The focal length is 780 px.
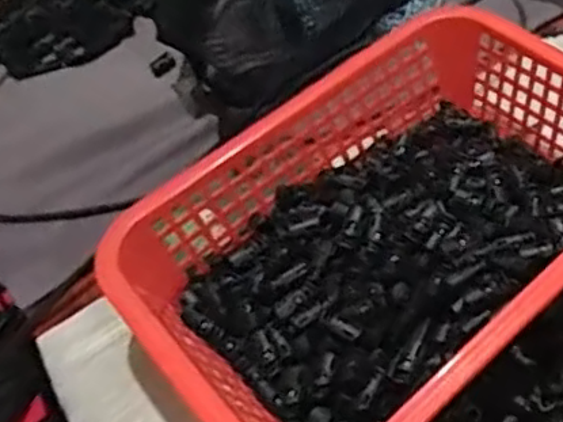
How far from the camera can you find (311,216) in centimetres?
50.3

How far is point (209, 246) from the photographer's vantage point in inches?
20.17

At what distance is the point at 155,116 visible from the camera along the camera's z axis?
0.634m

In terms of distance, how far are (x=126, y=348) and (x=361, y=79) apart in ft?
0.731

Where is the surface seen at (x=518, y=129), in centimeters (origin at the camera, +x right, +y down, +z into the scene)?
(16.7, -5.7, 52.8)

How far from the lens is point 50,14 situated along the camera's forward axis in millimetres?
738

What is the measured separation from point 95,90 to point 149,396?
0.270 metres

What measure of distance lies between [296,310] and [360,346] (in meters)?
0.050

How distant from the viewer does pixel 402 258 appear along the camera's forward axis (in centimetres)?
46.7

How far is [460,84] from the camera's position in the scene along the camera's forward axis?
0.552 metres

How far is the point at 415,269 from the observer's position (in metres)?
0.463

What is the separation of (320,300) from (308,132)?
114 mm

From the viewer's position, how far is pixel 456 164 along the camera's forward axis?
50.4cm

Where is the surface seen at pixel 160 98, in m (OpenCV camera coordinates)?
(-0.088, -0.088, 0.644)

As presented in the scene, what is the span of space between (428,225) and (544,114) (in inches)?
4.60

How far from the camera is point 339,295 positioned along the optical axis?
46.8 cm

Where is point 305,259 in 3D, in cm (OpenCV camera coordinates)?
(1.7, 3.0, 48.6)
